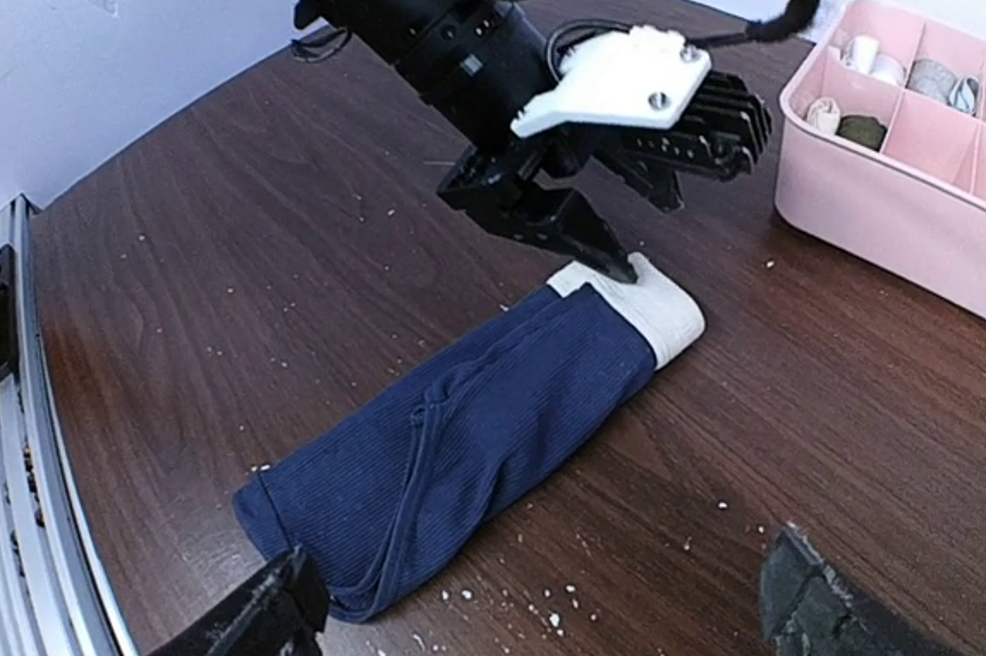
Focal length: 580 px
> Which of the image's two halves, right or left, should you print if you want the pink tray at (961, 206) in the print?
right
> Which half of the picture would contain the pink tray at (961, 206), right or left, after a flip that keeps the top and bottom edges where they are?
left
